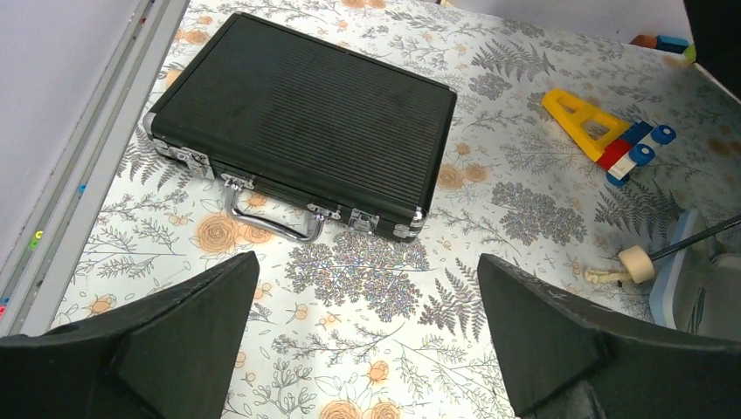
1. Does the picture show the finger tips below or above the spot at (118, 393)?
above
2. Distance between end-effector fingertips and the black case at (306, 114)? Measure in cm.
28.7 centimetres
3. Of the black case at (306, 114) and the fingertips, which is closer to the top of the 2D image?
the black case at (306, 114)
